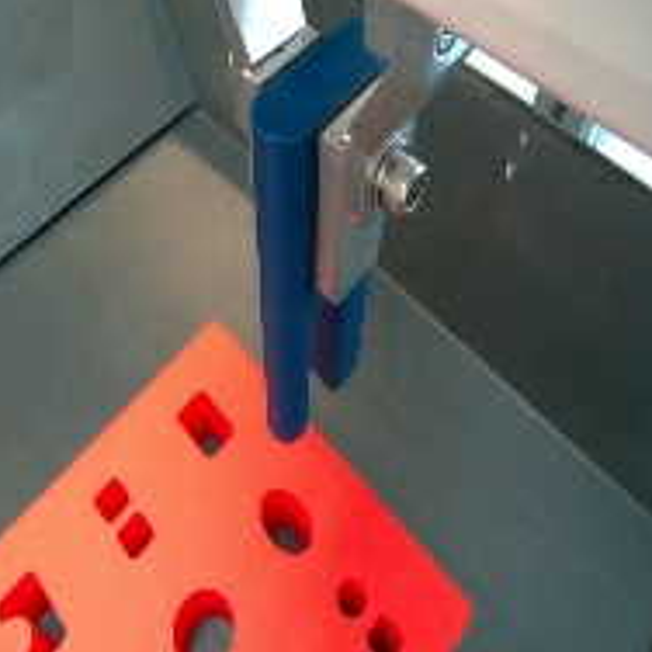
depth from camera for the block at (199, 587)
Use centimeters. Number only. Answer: 31.2
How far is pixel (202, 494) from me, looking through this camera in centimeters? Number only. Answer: 33.8
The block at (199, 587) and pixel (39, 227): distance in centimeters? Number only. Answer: 32.1
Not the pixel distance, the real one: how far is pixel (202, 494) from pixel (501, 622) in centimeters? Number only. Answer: 21.0
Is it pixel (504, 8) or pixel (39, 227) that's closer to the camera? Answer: pixel (504, 8)
